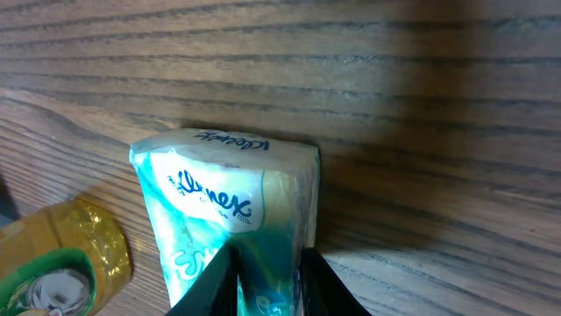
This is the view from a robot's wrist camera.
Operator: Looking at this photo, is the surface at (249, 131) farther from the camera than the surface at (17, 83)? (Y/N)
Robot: N
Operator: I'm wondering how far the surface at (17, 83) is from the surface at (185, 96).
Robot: roughly 9.5 centimetres
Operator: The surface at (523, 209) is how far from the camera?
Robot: I'd say 7.1 centimetres.
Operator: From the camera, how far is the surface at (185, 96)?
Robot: Somewhere near 9.7 centimetres.
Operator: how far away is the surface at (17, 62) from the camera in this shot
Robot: I'd say 12.4 centimetres.
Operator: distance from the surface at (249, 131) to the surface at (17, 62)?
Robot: It comes to 11.5 centimetres.
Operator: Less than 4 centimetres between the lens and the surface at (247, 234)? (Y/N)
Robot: N
